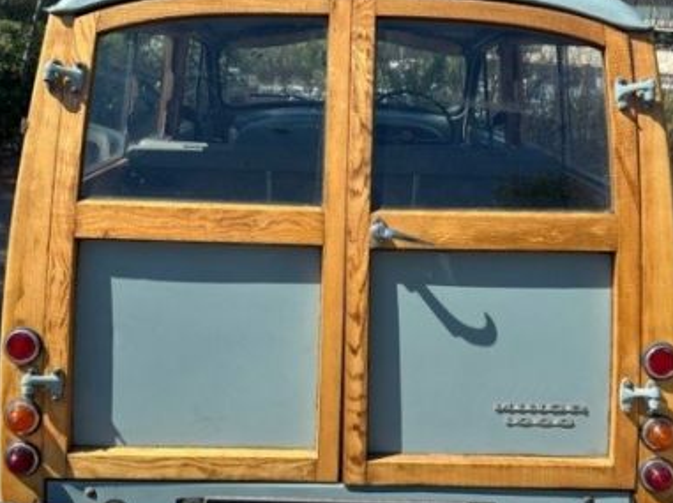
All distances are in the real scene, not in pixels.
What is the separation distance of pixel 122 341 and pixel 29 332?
249 mm

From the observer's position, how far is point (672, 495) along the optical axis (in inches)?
112

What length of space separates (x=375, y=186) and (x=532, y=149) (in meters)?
0.53

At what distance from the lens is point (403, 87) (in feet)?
9.41

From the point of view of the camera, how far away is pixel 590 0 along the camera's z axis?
2849 mm

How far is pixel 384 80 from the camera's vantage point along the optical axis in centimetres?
281

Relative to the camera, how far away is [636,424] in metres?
2.80

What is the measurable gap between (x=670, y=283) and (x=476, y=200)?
576mm

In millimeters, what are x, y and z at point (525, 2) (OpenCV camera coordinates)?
(528, -696, 2802)

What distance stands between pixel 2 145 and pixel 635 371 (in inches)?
414

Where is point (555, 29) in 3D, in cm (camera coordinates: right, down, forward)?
(61, -62, 282)

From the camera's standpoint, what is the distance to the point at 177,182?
9.26 ft

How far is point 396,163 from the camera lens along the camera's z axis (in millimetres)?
2794

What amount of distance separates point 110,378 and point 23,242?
439 mm

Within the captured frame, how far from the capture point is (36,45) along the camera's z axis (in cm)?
1225

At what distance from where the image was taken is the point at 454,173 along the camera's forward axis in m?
2.85

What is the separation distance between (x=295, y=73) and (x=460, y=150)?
528 millimetres

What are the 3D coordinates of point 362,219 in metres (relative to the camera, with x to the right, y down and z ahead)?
(0.07, -0.09, 2.73)
